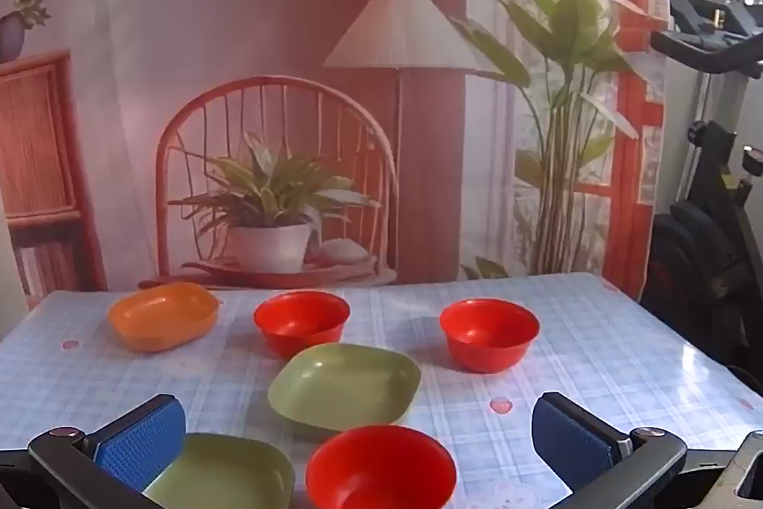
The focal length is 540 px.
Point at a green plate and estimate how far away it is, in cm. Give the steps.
Location: (333, 387)
Endpoints: (273, 380), (414, 395)
Apparent size = sqrt((414 - 273)**2 + (395 - 380)**2) = 142 px
True size ~ 14.8 cm
Distance = focal length * true size / apparent size = 540 * 14.8 / 142 = 56.3 cm
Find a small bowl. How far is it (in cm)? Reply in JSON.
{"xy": [157, 319], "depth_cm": 72.8}
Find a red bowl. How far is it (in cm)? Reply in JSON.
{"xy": [381, 481], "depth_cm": 43.7}
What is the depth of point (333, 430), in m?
0.48
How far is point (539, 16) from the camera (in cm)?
77.6
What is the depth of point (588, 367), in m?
0.59
